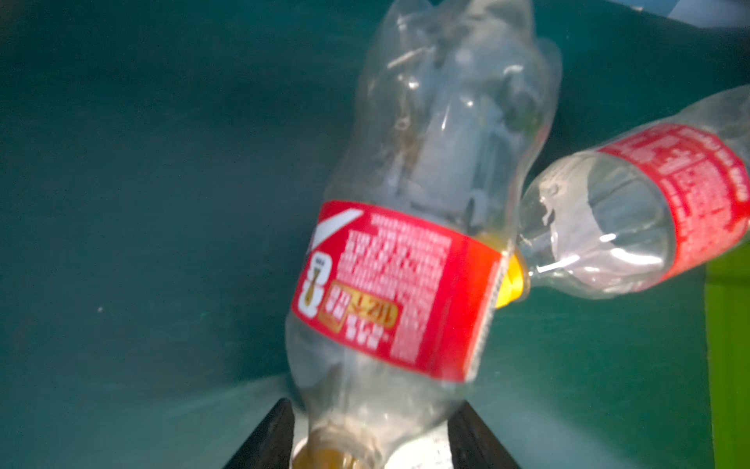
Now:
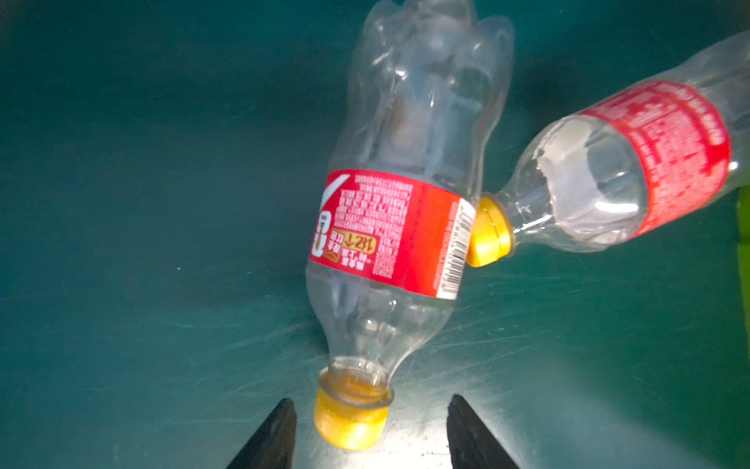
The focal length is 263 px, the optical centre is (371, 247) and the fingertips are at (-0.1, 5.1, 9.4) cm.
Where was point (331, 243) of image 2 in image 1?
[331, 302]
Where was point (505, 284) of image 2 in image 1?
[503, 324]
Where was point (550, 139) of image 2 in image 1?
[569, 176]
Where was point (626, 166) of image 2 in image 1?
[657, 217]
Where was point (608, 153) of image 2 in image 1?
[636, 200]
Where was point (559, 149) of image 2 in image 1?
[580, 189]
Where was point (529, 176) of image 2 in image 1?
[537, 212]
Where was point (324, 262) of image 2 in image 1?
[318, 328]
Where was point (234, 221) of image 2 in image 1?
[185, 246]
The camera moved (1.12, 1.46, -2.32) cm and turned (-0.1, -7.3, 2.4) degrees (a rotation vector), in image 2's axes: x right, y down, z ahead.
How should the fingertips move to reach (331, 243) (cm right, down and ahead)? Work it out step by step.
Same point in image 1: (331, 302)
Lens distortion: small
With the camera's turn undone = (331, 302) rotated by (0.1, 7.3, -2.4) degrees = (367, 302)
Shift in y = 302 − 243 = 59 px
Pixels from centre = 302 − 247 = 55 px
Depth = (focal length × move down − pixels from centre × move ahead) ÷ shift = (263 × 1.46 − 55 × (-2.32)) ÷ 59 = (383.98 − (-127.6)) ÷ 59 = 511.58 ÷ 59 = 8.7 cm
Right of the camera = (x − centre x) × depth ÷ focal length = (331 − 371) × 8.7 ÷ 263 = -1.3 cm
Down from the camera = (y − centre y) × depth ÷ focal length = (243 − 247) × 8.7 ÷ 263 = -0.1 cm
Offset = (right, down, depth) − fingertips = (-1.3, -0.1, 8.7) − (-0.1, 5.1, 9.4) = (-1.2, -5.2, -0.7) cm
Would closing now pinch that exact spot? no
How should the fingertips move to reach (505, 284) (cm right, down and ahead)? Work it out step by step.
Same point in image 1: (503, 324)
Lens distortion: small
With the camera's turn undone = (503, 324) rotated by (0.1, 7.3, -2.4) degrees = (551, 323)
Shift in x = 551 − 505 = 46 px
Pixels from centre = 551 − 371 = 180 px
Depth = (focal length × move right − pixels from centre × move ahead) ÷ shift = (263 × 1.12 − 180 × (-2.32)) ÷ 46 = (294.56 − (-417.6)) ÷ 46 = 712.16 ÷ 46 = 15.5 cm
Right of the camera ≈ 7.9 cm
Down from the camera ≈ 2.0 cm
Offset = (right, down, depth) − fingertips = (7.9, 2.0, 15.5) − (-0.1, 5.1, 9.4) = (8.0, -3.1, 6.1) cm
Would closing now pinch that exact spot? no
